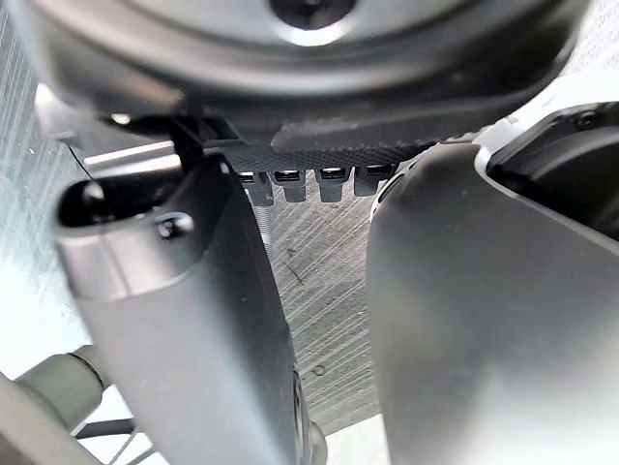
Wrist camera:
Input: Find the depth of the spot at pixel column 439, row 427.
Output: Roughly 7.4 cm from the viewpoint.
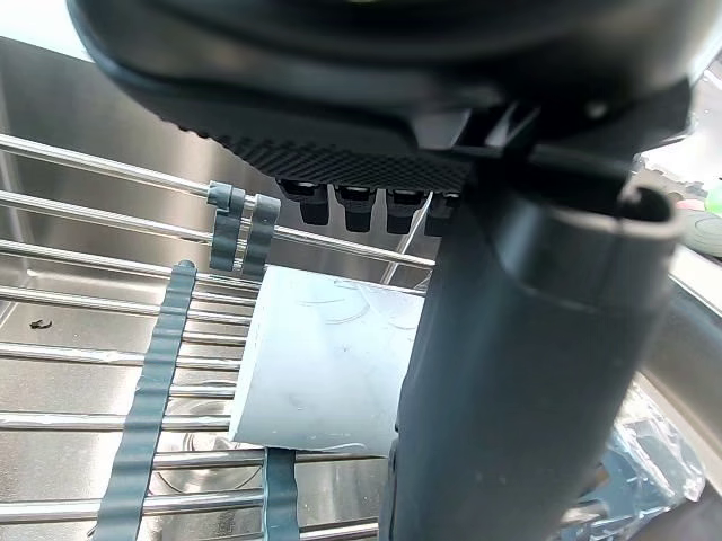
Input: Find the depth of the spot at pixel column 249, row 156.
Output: Roughly 6.0 cm from the viewpoint.
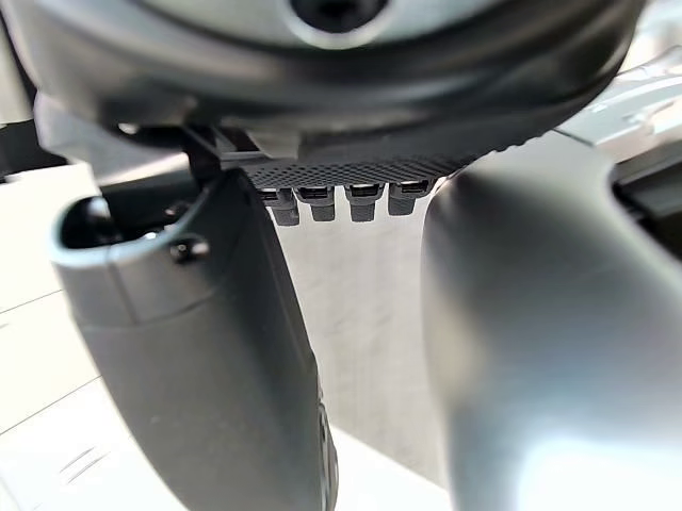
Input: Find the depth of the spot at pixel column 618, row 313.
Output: Roughly 14.1 cm from the viewpoint.
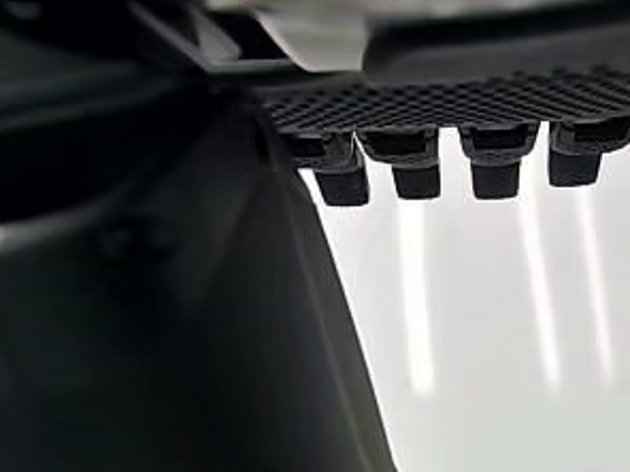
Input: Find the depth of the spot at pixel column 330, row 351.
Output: Roughly 6.4 cm from the viewpoint.
